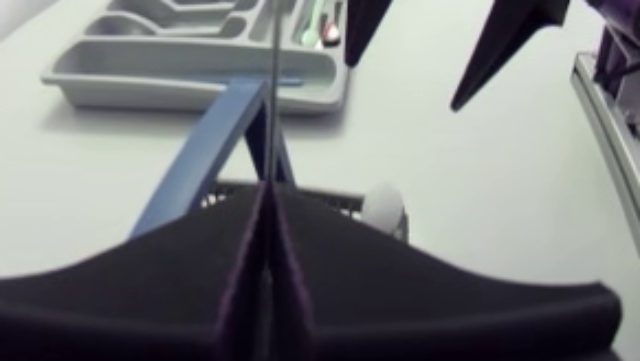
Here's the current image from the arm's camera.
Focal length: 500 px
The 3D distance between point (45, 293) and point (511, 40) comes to 22.0 cm.
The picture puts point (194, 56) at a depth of 55.9 cm.
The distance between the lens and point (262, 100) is 22.3 cm.
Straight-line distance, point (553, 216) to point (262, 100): 30.0 cm.
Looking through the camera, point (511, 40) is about 21.5 cm away.
